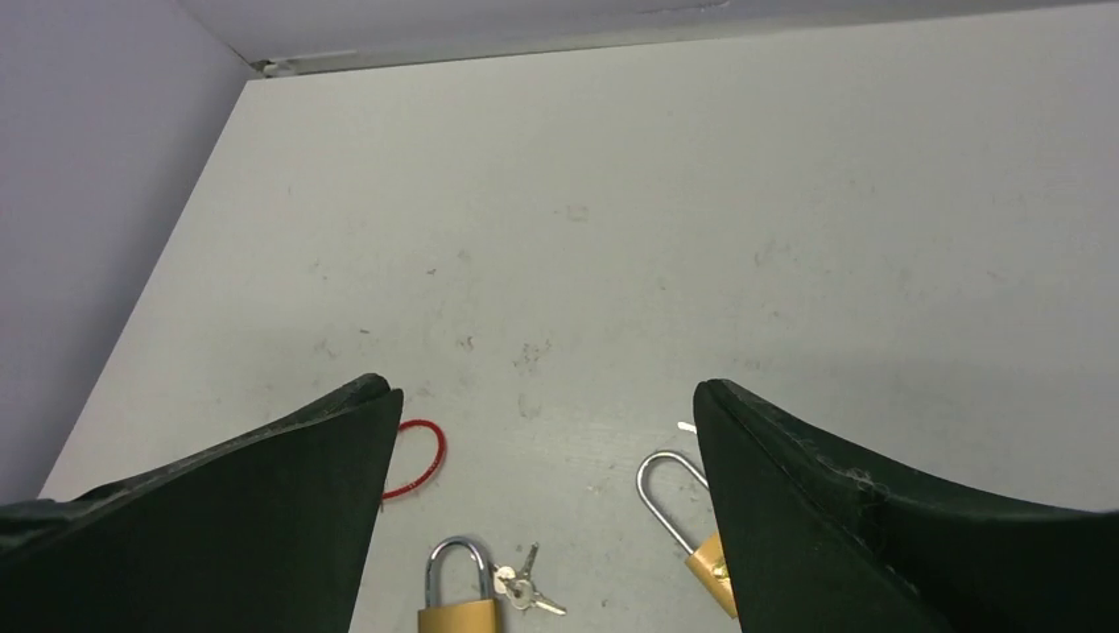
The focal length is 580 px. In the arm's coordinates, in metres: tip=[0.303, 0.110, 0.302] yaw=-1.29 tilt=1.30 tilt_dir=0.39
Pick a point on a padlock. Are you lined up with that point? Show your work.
Padlock: pixel (705, 561)
Where the gripper would land if lowered straight down: (708, 499)
Error right in the image ≈ -0.003 m
Error up in the image ≈ -0.041 m
Image right, in the arm's axes = (cos(yaw), sin(yaw)) = (cos(-1.29), sin(-1.29)) = (0.277, -0.961)
Image up, in the arm's axes = (-sin(yaw), cos(yaw)) = (0.961, 0.277)
Move = error right × image right + error up × image up = -0.003 × (0.277, -0.961) + (-0.041) × (0.961, 0.277) = (-0.040, -0.008) m
New position = tip + move = (0.303, 0.110) + (-0.040, -0.008) = (0.263, 0.102) m
Length of the move = √((-0.040)² + (-0.008)²) = 0.041 m
Lined up (within 0.02 m)? 0.041 ≥ 0.02, so no
